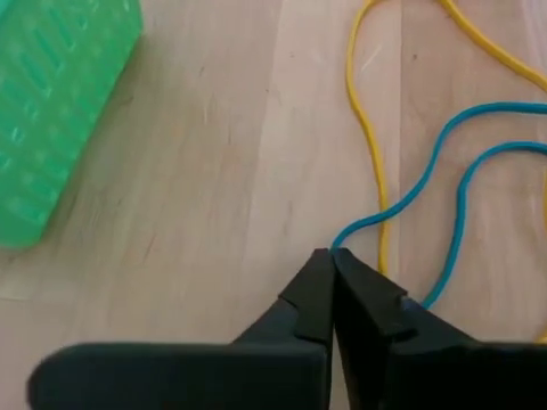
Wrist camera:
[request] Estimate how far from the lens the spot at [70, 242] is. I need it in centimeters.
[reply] The camera is 11.7 cm from the spot at [70, 242].
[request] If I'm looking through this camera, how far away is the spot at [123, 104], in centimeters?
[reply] Its depth is about 13.3 cm.
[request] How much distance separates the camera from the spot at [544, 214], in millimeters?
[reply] The depth is 111 mm.
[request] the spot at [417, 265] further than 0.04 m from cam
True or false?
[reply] True
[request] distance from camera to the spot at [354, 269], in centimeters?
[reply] That's 8.9 cm.
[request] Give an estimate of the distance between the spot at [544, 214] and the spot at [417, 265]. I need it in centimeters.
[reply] 4.5 cm or so.
